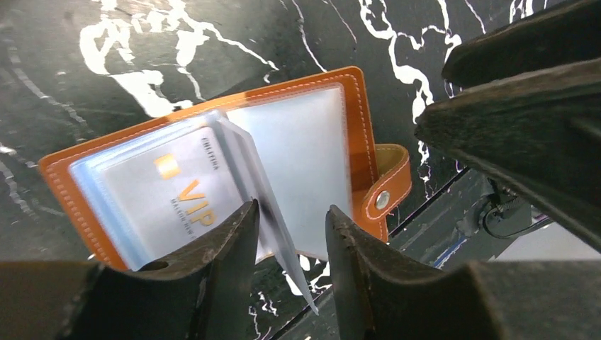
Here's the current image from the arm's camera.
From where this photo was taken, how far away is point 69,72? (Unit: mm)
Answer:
132 millimetres
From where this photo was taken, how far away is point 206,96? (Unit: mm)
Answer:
159 millimetres
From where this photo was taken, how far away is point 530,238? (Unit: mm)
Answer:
352 millimetres
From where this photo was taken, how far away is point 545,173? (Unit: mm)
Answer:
78 millimetres
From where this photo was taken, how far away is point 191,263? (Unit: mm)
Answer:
76 millimetres
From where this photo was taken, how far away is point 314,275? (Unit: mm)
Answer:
224 millimetres
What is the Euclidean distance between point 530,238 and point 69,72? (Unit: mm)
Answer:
449 millimetres
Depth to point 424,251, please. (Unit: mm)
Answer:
277 millimetres
